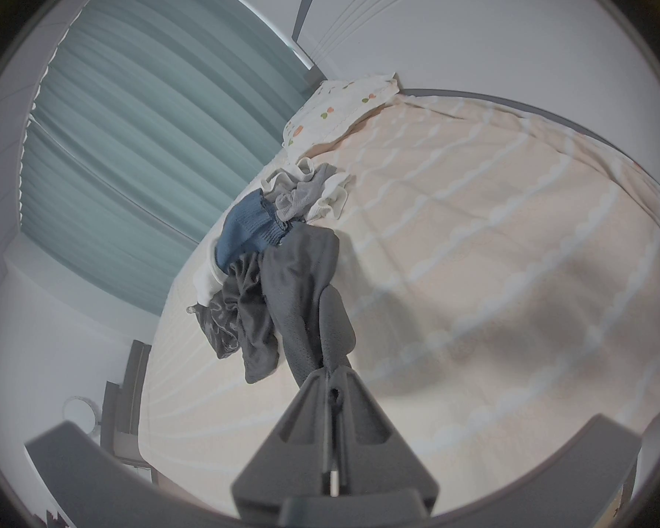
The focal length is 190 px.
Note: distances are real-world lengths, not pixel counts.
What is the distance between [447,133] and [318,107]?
0.455 metres

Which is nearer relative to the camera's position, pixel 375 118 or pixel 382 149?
pixel 382 149

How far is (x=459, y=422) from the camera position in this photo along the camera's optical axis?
0.106m

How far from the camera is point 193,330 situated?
54.9 centimetres

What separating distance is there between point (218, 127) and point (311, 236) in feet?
4.794

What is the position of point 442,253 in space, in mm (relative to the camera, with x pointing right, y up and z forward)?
(121, 12, 190)

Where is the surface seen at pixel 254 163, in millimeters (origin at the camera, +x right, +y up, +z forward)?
(-586, 791, 1343)

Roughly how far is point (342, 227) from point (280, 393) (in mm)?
270

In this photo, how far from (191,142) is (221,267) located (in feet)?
4.543

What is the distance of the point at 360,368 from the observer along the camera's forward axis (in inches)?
7.18

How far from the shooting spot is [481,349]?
0.125 meters

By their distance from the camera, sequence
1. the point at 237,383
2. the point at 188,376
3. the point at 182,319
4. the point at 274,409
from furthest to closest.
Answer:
the point at 182,319
the point at 188,376
the point at 237,383
the point at 274,409

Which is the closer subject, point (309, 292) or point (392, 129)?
point (309, 292)

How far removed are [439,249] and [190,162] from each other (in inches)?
67.99

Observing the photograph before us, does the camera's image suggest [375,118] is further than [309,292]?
Yes

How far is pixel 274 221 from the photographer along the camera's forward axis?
38.1cm

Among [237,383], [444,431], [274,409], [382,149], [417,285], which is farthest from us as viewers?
[382,149]

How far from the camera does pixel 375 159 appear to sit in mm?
357

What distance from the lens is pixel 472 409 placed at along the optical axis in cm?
10.5

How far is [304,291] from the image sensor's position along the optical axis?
0.733ft

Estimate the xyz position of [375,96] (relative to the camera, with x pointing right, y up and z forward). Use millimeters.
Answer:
(132, 484, 440)

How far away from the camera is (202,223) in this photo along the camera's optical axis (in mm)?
1549

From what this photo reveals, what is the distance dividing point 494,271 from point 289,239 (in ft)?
0.834
